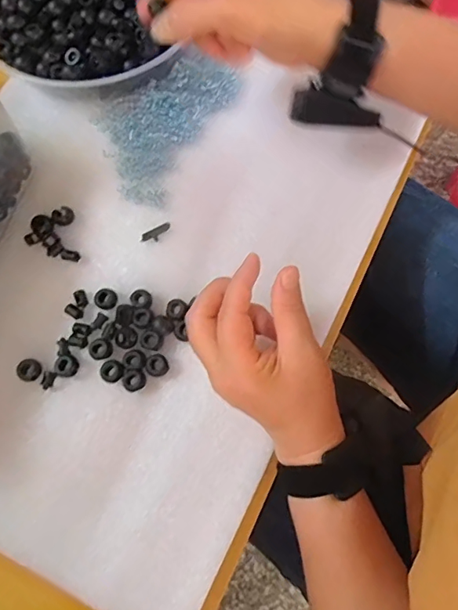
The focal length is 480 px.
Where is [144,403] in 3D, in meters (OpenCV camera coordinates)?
(-0.064, 0.076, 0.394)

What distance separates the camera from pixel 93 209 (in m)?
0.43

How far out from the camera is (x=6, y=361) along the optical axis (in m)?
0.41

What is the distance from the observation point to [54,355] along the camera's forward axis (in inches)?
15.86

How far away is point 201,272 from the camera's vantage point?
41.6 cm

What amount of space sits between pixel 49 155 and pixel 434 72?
325 millimetres

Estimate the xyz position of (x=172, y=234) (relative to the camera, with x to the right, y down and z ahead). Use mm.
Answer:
(-48, -62, 424)

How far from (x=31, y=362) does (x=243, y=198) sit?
8.50 inches

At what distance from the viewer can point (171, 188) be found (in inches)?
16.92

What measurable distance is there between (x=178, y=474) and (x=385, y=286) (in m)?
0.26

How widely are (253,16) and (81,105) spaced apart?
203 millimetres

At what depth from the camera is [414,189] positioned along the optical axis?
1.559ft

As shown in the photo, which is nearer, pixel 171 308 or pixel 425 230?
pixel 171 308

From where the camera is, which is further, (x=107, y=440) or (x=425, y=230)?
(x=425, y=230)

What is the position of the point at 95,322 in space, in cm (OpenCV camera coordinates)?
(-10.6, 1.3, 40.8)

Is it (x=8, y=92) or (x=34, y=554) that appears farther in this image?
(x=8, y=92)

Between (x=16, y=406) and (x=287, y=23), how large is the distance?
0.35 meters

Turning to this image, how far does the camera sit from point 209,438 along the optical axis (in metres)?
0.38

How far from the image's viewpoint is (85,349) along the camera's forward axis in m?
0.40

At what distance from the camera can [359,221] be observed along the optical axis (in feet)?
1.37

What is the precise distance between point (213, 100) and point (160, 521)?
354mm
